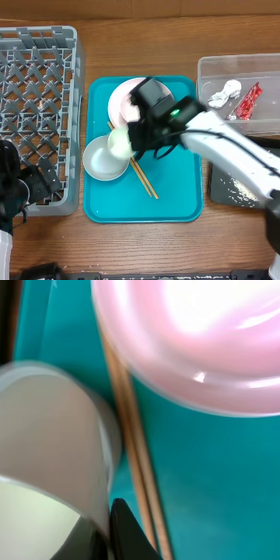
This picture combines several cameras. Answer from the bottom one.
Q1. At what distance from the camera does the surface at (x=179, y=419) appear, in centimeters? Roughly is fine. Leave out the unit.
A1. 19

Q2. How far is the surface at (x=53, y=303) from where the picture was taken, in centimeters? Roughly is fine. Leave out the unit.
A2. 20

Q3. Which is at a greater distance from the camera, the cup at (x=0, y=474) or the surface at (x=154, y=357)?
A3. surface at (x=154, y=357)

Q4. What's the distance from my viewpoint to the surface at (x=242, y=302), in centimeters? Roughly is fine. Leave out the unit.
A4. 16

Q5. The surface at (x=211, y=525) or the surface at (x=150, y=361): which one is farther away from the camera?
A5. surface at (x=211, y=525)

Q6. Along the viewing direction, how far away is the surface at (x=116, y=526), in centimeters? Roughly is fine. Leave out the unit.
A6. 7

